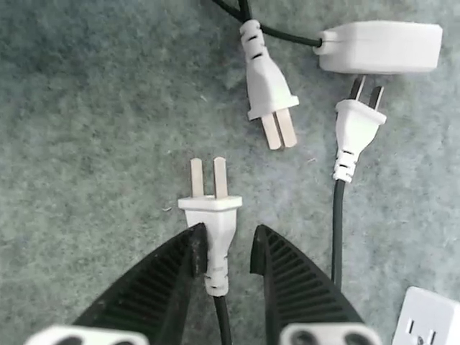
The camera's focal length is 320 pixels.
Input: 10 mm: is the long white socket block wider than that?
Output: Yes.
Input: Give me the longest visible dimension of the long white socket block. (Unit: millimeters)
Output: 55 mm.
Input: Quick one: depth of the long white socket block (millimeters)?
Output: 138 mm.
